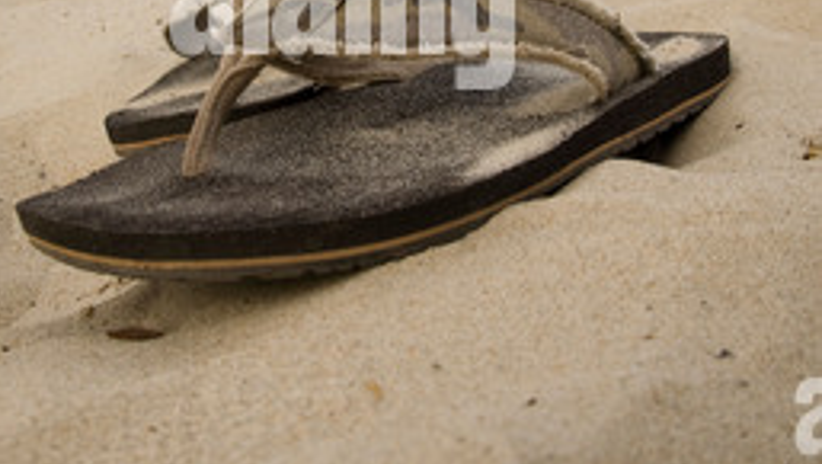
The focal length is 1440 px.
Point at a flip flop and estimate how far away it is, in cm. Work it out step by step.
Location: (379, 155)
Endpoints: (39, 244), (724, 52)
Size in the image = √((724 - 39)² + (244 - 52)²) = 711 px
Physical size ≈ 24.0 cm
Depth = focal length × physical size / size in the image = 1440 × 24.0 / 711 = 48.6 cm
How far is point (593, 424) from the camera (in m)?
0.35
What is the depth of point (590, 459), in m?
0.34
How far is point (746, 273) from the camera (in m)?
0.42
